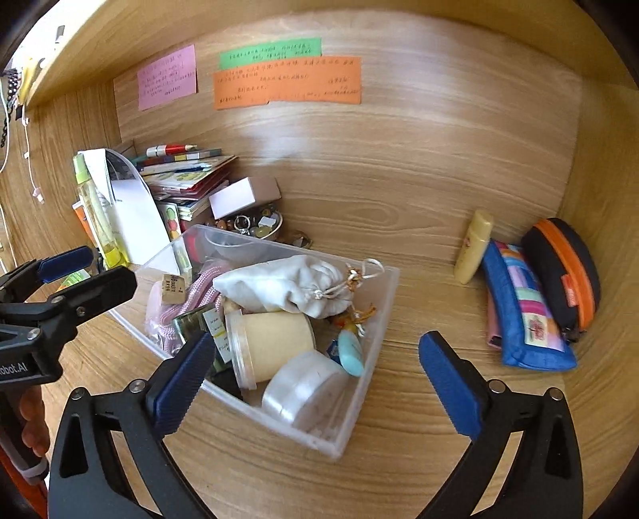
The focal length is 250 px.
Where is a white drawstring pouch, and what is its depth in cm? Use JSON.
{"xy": [302, 283], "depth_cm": 18.2}
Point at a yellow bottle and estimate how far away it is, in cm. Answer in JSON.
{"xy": [478, 236], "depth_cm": 25.7}
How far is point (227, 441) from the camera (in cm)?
16.1
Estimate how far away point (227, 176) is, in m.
0.339
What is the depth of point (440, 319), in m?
0.263
